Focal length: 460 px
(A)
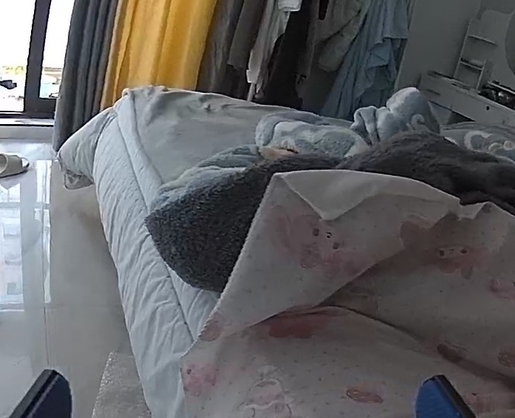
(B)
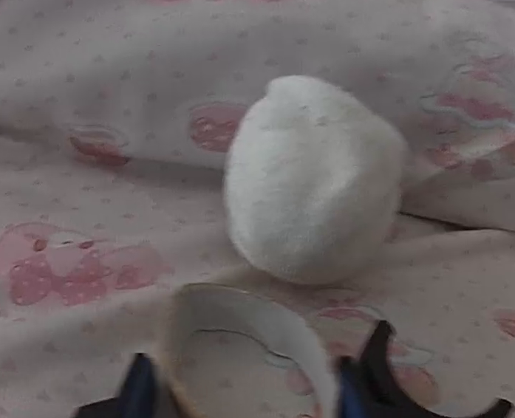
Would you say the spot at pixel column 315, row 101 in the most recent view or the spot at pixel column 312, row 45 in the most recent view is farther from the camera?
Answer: the spot at pixel column 312, row 45 in the most recent view
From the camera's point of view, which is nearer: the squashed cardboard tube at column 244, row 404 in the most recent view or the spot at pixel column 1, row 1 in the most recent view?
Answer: the squashed cardboard tube at column 244, row 404 in the most recent view
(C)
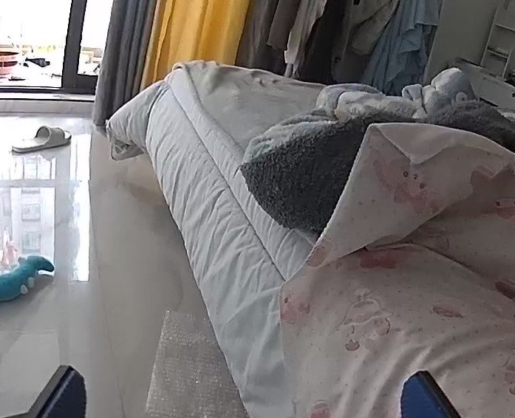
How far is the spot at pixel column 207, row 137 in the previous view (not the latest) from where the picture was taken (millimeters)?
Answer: about 180mm
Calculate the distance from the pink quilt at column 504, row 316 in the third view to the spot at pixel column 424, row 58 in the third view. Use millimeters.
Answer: about 2012mm
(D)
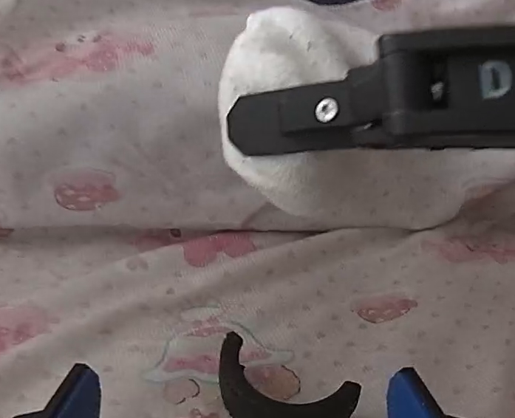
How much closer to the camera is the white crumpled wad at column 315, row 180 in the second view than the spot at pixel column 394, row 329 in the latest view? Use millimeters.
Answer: 56mm
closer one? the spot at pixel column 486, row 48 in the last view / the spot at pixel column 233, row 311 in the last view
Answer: the spot at pixel column 486, row 48 in the last view
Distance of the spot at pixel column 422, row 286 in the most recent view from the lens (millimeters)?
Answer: about 208mm
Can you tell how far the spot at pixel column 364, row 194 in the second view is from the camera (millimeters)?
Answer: about 131mm
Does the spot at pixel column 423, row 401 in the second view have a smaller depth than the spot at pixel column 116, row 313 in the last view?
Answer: yep
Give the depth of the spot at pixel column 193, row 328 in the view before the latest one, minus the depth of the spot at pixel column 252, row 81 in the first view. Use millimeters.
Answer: -949mm
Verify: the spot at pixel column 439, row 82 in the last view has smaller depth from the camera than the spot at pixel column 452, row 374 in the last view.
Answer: yep
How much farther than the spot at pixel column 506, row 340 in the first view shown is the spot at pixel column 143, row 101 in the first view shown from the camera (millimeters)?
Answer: about 655mm
